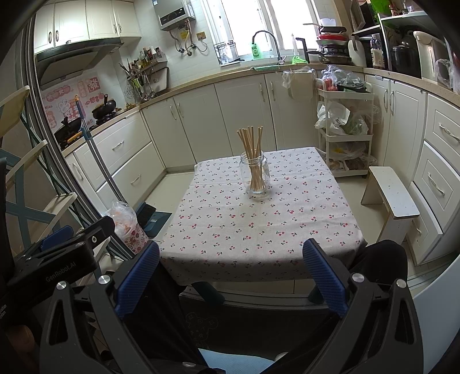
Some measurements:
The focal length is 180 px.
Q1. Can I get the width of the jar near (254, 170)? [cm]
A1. 8.4 centimeters.

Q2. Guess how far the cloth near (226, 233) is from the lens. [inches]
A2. 17.2 inches.

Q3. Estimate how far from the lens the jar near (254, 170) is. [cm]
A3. 49.1 centimeters.

